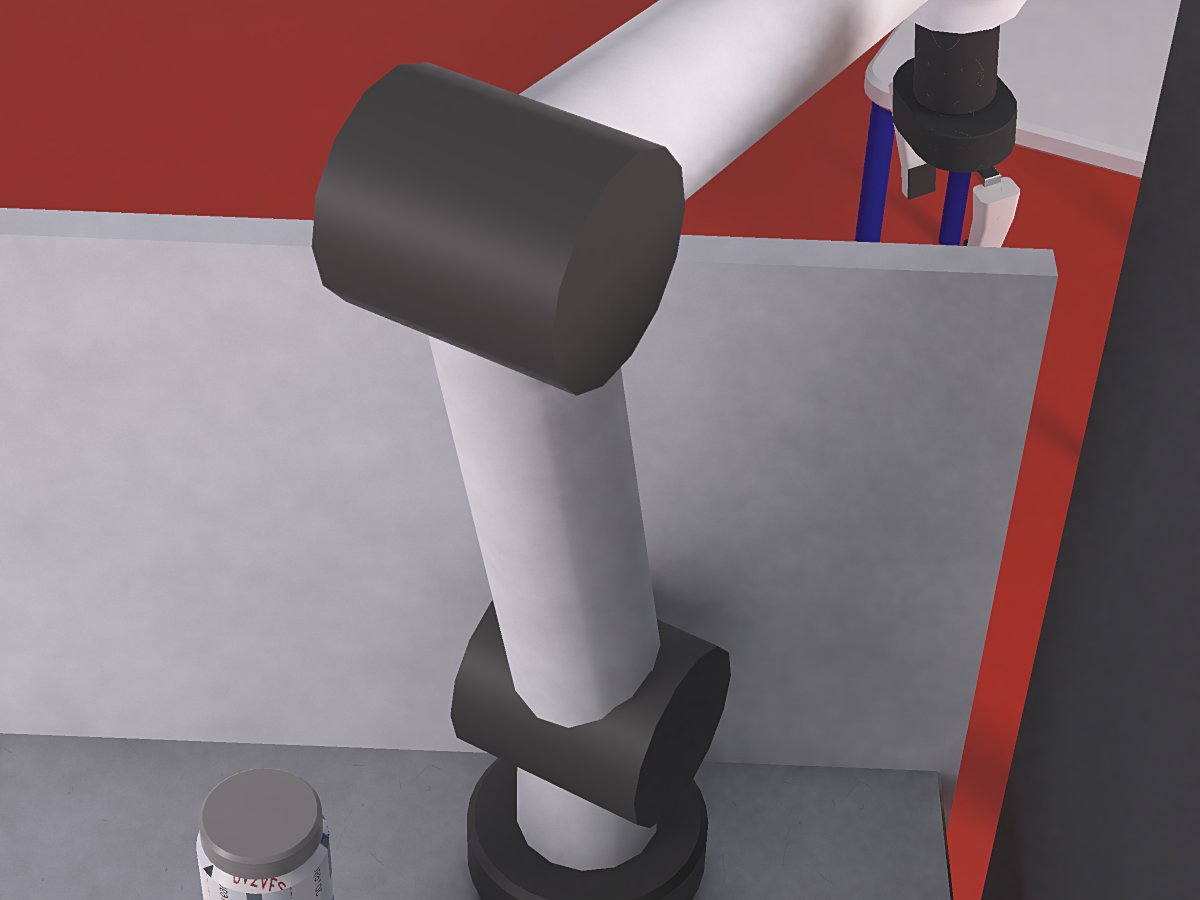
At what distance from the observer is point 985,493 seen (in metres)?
1.112

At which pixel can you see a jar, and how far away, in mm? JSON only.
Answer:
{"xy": [264, 839], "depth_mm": 1025}

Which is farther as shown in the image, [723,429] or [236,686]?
[236,686]

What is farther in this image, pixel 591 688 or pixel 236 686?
pixel 236 686

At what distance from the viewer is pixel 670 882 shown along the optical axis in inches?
45.07

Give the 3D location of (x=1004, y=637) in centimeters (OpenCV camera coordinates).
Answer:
(42.9, 19.9, 242.0)

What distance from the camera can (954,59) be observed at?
4.088 ft

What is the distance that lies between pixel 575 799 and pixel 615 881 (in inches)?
2.29

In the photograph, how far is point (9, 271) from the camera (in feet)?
3.410

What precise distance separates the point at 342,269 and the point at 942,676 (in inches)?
19.43

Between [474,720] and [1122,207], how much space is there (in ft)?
6.925

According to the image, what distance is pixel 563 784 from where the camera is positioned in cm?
109.3

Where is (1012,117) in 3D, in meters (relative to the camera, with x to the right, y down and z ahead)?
(0.230, -0.185, 1.273)

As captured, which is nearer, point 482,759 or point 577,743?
point 577,743

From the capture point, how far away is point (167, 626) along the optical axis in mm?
1191

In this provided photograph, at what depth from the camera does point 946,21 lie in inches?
47.79

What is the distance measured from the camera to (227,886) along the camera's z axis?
1.029 metres

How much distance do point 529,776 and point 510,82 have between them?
2.190 meters
